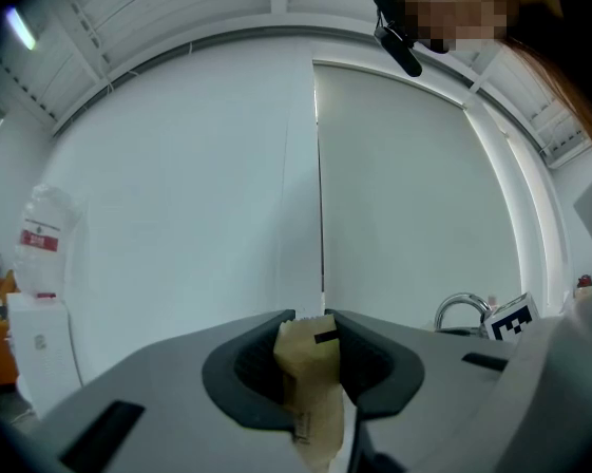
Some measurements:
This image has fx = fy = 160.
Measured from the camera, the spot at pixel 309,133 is forty-six centimetres away.
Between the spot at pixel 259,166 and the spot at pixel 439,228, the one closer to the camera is the spot at pixel 259,166.
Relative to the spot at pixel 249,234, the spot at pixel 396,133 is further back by thirty-one centimetres.
